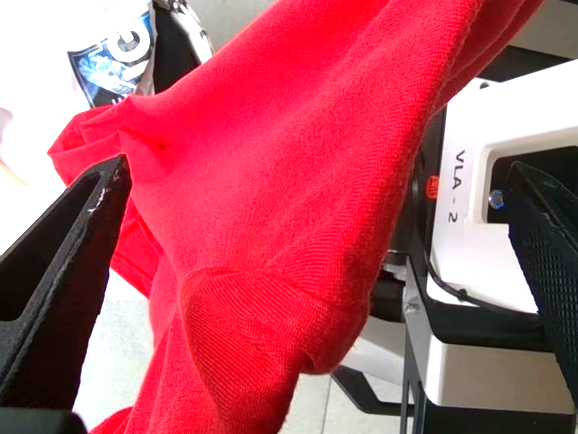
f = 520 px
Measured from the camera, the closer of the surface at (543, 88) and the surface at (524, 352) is the surface at (543, 88).
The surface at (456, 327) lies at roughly 17.7 in from the camera.
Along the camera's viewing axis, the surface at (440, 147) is 18.6 in out.
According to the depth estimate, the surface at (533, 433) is 18.1 in from the camera.
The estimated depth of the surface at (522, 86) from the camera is 14.5 in.
